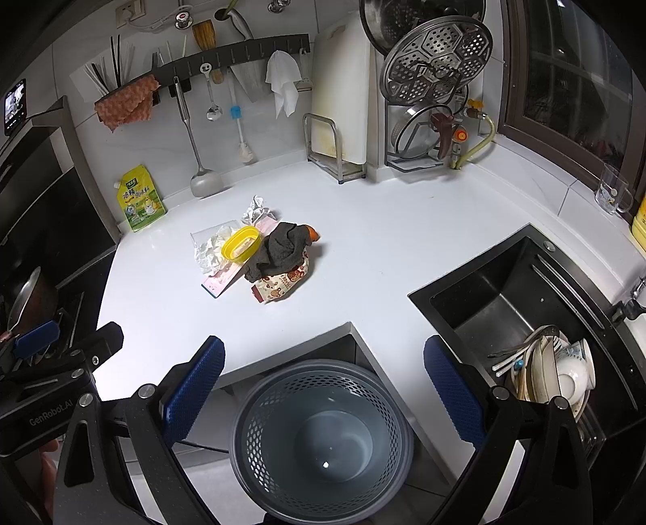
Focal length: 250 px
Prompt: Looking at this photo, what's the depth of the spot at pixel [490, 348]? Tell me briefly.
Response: Estimated at 0.462 meters.

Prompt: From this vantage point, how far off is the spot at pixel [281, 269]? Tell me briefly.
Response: Roughly 0.360 meters.

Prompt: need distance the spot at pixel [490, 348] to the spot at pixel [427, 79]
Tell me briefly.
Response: My estimate is 0.624 meters.

